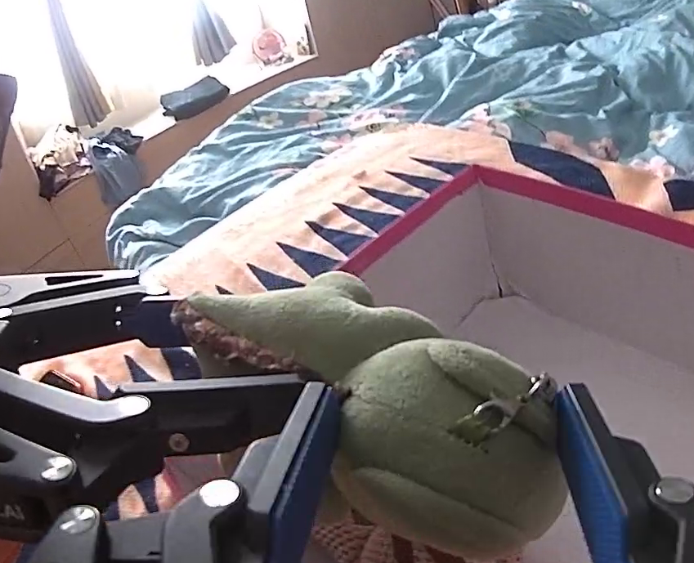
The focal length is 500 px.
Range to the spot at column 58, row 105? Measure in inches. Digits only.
77
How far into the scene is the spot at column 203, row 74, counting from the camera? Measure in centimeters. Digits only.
231
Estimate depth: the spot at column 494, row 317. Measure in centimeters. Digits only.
33
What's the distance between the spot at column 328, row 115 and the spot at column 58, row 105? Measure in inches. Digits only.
64
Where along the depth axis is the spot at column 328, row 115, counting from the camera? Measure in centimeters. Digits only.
110
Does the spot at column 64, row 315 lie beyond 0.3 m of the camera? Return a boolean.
false
